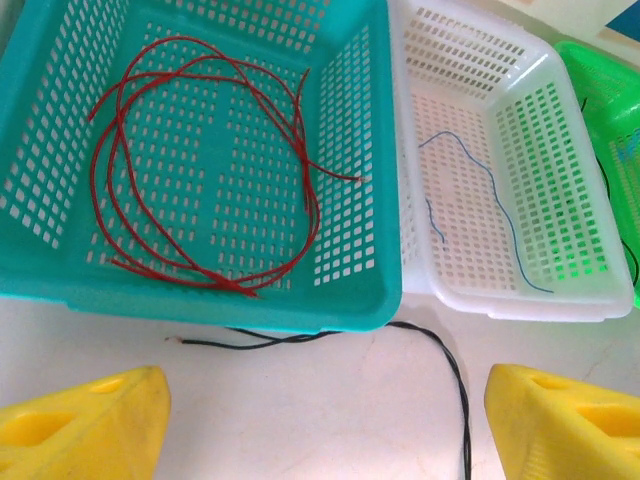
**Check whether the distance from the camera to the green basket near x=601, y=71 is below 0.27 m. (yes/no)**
No.

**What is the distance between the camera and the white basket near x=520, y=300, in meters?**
0.328 m or so.

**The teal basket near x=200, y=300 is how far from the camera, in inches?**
It's about 8.7 in away.

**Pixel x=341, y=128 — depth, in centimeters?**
Around 37.8 cm.

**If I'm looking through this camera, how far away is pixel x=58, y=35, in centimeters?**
It's 25.4 cm away.

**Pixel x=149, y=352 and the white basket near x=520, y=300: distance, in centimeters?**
Around 30.1 cm.

